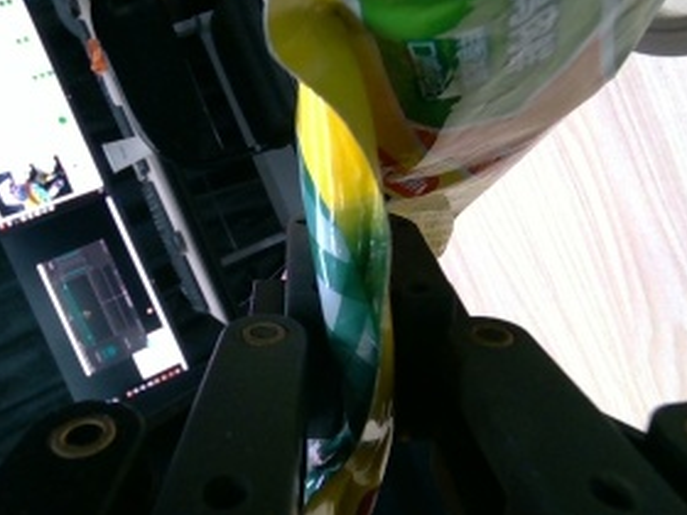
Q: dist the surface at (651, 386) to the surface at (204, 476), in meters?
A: approx 0.349 m
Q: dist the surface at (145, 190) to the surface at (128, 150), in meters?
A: approx 0.348 m
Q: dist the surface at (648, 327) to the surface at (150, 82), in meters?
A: approx 1.161 m
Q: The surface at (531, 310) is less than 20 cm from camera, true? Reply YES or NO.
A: NO
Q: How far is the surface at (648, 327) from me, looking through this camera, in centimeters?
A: Its depth is about 31.6 cm.
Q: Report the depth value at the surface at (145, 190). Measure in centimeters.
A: I'd estimate 164.6 cm.
